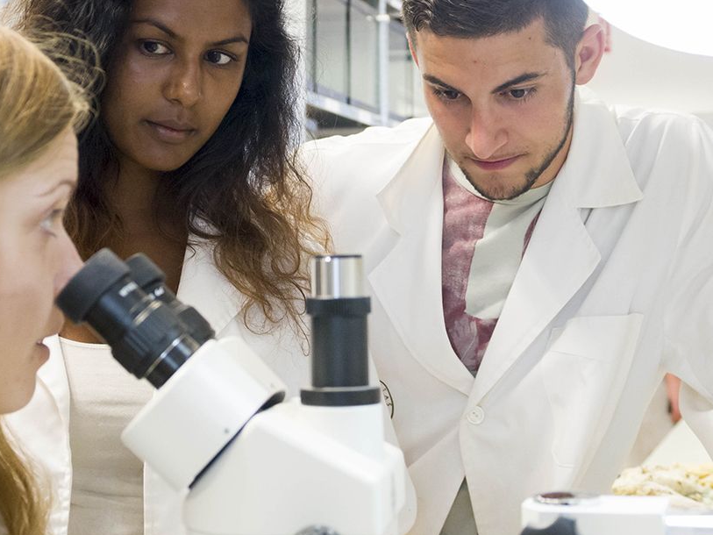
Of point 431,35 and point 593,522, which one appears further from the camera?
point 431,35

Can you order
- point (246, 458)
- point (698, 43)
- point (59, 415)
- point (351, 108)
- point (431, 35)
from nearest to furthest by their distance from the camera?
point (246, 458) → point (698, 43) → point (59, 415) → point (431, 35) → point (351, 108)

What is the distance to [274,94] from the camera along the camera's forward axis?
148 cm

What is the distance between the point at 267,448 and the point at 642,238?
3.40 ft

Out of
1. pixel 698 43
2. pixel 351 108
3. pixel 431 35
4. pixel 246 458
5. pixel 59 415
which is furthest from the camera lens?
pixel 351 108

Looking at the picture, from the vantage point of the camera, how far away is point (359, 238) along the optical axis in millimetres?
1631

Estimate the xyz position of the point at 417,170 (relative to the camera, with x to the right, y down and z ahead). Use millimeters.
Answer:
(86, -138, 1677)

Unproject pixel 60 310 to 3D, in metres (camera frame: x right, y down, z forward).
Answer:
(-0.20, 0.03, 0.80)

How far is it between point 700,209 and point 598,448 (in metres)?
0.34

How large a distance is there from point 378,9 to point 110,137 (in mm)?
2411

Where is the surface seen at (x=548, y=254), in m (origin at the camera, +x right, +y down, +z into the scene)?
(0.25, -0.02, 1.56)

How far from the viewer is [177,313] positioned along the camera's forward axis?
699 millimetres

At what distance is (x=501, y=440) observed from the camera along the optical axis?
1508 millimetres

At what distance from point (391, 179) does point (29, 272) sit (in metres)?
0.89

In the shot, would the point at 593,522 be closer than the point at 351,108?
Yes

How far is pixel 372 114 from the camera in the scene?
11.7 ft

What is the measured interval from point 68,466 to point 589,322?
71 centimetres

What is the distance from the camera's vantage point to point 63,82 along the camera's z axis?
882mm

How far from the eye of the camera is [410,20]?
4.95 ft

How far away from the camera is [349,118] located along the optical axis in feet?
11.3

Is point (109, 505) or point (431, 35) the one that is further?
point (431, 35)

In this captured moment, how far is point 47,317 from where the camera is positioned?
85 centimetres

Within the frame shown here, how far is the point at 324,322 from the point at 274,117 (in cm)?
84
